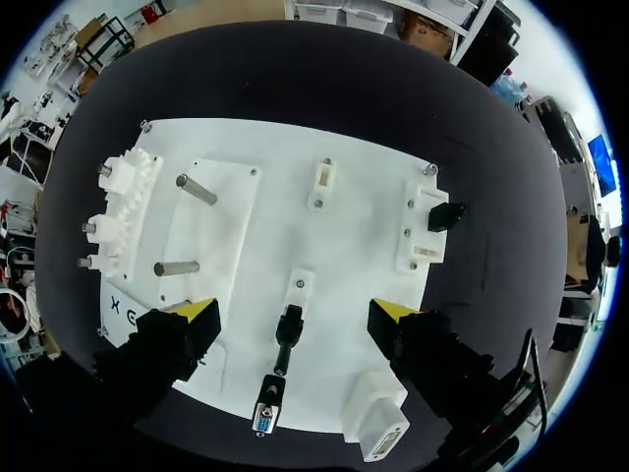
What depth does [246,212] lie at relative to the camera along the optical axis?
13.8 centimetres

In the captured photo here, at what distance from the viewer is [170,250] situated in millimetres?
136

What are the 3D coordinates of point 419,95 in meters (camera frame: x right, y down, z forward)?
(0.126, -0.144, 0.164)

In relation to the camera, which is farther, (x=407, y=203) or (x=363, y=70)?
(x=363, y=70)

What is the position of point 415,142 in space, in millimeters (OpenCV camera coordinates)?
(102, -79, 157)

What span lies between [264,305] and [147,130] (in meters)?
0.21

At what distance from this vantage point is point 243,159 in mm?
148

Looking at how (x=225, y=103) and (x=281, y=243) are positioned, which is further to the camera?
(x=225, y=103)

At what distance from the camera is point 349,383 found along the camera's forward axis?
0.415ft

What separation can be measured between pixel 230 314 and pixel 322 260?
7.7 cm

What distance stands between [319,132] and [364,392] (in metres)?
0.20

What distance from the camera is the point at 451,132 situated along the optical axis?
159mm

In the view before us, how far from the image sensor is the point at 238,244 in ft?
0.45

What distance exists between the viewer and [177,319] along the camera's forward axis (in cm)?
7.2

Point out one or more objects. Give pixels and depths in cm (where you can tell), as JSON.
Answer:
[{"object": "small black connector", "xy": [443, 213], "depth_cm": 10.0}, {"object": "black plug", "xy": [287, 328], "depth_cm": 9.8}, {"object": "silver-blue connector", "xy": [266, 418]}, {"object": "white block", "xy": [378, 423]}]

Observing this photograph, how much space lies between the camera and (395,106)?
0.531ft

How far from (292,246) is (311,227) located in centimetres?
1.8

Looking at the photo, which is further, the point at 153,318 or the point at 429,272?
the point at 429,272
